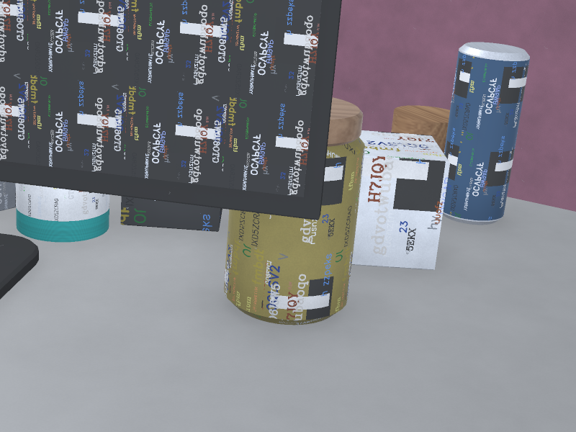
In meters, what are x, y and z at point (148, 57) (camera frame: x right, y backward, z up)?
(-0.070, -0.477, 0.079)

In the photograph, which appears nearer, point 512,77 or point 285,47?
point 285,47

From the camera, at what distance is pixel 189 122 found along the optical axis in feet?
1.59

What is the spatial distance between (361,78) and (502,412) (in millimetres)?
809

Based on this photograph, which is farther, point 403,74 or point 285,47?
point 403,74

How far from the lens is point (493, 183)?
72.8 cm

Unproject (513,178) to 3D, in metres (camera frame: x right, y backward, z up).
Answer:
(0.278, -1.180, 0.047)

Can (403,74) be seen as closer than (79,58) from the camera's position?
No

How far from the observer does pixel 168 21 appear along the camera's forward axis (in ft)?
1.54

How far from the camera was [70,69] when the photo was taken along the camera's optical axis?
0.48m

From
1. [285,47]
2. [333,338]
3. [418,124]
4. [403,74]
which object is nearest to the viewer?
[285,47]

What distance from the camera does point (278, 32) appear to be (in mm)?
464

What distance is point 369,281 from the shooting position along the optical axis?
0.62 metres

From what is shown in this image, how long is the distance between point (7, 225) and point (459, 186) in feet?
1.10

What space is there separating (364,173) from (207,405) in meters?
0.22

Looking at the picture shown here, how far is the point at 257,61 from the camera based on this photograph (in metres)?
0.47

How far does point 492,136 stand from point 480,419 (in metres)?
0.30

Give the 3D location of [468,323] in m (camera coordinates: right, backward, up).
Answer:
(0.108, -0.571, -0.064)

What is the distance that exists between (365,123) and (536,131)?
0.731ft

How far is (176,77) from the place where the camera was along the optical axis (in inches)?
18.83

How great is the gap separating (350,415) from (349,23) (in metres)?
0.84

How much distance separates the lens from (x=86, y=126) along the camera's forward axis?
49.3 centimetres

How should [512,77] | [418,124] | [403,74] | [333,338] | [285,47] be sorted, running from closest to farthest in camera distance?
[285,47] < [333,338] < [512,77] < [418,124] < [403,74]
